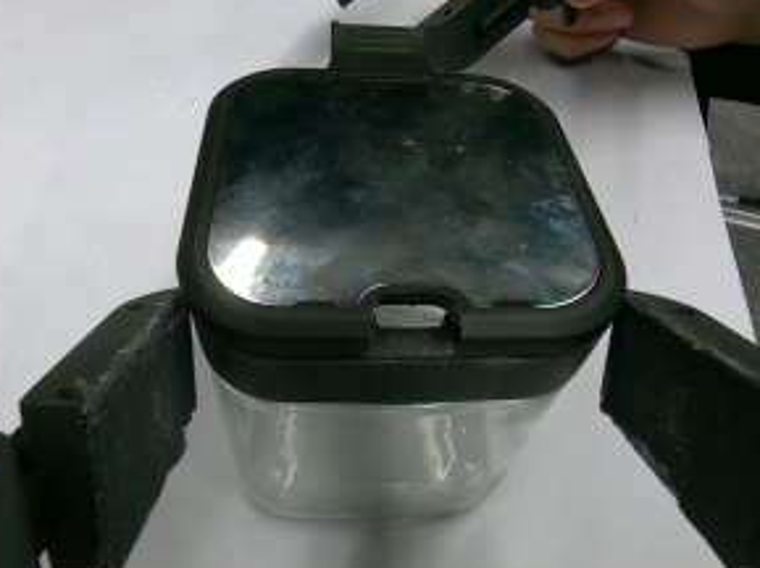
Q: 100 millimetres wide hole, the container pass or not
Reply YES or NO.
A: YES
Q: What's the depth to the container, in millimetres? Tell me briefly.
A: 77 millimetres from the camera.
